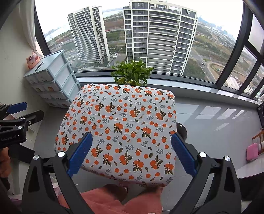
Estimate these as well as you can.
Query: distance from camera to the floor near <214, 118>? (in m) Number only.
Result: 1.158
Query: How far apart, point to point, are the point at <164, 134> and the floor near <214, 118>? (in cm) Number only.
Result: 130.0
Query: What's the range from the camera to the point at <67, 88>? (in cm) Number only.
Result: 110.9
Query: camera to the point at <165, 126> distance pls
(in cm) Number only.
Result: 48.3
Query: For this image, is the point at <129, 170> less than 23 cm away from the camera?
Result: No.
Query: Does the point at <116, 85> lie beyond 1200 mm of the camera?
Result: No.
